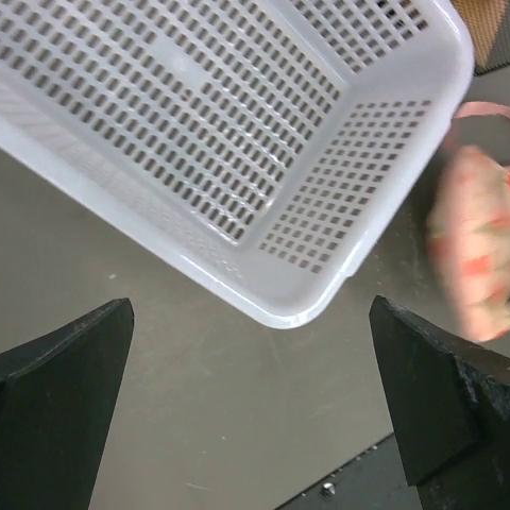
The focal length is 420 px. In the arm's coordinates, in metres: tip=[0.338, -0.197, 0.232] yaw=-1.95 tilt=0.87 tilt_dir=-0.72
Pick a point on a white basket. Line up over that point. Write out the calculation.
White basket: pixel (252, 137)
Where the gripper would land: (184, 275)
Gap right in the image ≈ 0.079 m
Gap up in the image ≈ 0.107 m
Image right, in the arm's axes = (cos(yaw), sin(yaw)) = (cos(-1.95), sin(-1.95)) = (-0.370, -0.929)
Image up, in the arm's axes = (-sin(yaw), cos(yaw)) = (0.929, -0.370)
Move = gap right · image right + gap up · image up = 0.079 · (-0.370, -0.929) + 0.107 · (0.929, -0.370) = (0.070, -0.113) m
New position = tip + move = (0.338, -0.197) + (0.070, -0.113) = (0.408, -0.310) m
Distance to move = √(0.070² + (-0.113)²) = 0.133 m
Lined up already (within 0.02 m)? 0.133 ≥ 0.02, so no
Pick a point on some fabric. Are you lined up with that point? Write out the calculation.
Fabric: pixel (504, 223)
Where the gripper would land: (184, 275)
Gap right in the image ≈ 0.333 m
Gap up in the image ≈ 0.031 m
Image right, in the arm's axes = (cos(yaw), sin(yaw)) = (cos(-1.95), sin(-1.95)) = (-0.370, -0.929)
Image up, in the arm's axes = (-sin(yaw), cos(yaw)) = (0.929, -0.370)
Move = gap right · image right + gap up · image up = 0.333 · (-0.370, -0.929) + 0.031 · (0.929, -0.370) = (-0.094, -0.321) m
New position = tip + move = (0.338, -0.197) + (-0.094, -0.321) = (0.244, -0.518) m
Distance to move = √((-0.094)² + (-0.321)²) = 0.334 m
Lined up (within 0.02 m)? 0.334 ≥ 0.02, so no
